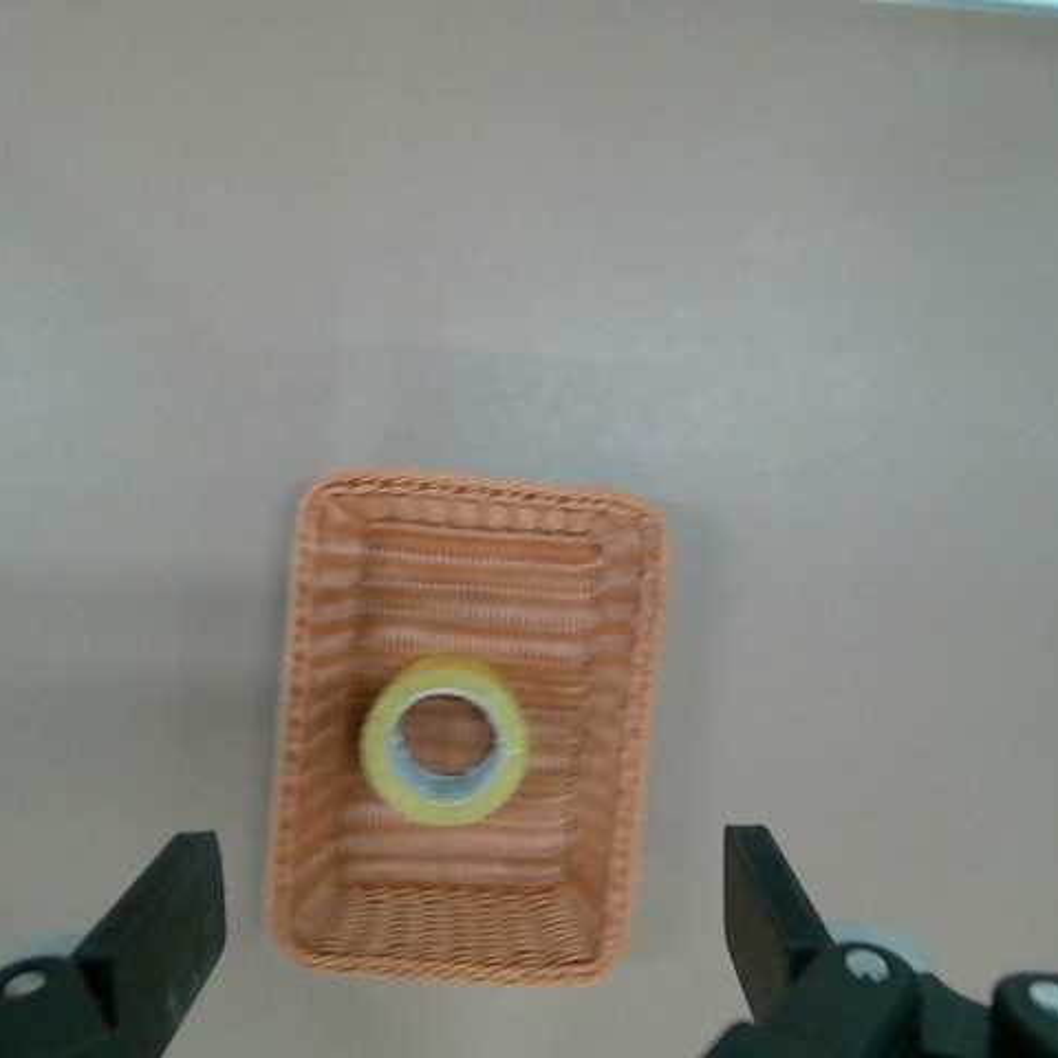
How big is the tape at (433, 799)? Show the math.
Actual size: about 11.8 cm
Opposite edges: (410, 817), (487, 663)
Size in the image = sqrt((487 - 410)^2 + (817 - 663)^2) = 172 px
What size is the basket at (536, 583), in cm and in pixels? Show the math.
Actual size: about 33.9 cm
Opposite edges: (444, 978), (487, 482)
Size in the image = sqrt((487 - 444)^2 + (978 - 482)^2) = 498 px
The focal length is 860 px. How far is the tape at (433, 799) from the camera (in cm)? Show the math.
Depth = focal length * actual size / size in the image = 860 * 11.8 / 172 = 59.0 cm
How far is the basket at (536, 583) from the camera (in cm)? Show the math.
Depth = focal length * actual size / size in the image = 860 * 33.9 / 498 = 58.5 cm
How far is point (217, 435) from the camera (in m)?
0.608
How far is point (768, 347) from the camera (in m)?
0.616
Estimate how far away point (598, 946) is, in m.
0.585
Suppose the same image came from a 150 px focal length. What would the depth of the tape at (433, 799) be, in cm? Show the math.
Depth = focal length * actual size / size in the image = 150 * 11.8 / 172 = 10.3 cm
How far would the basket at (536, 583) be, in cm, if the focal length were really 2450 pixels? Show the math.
Depth = focal length * actual size / size in the image = 2450 * 33.9 / 498 = 166.8 cm
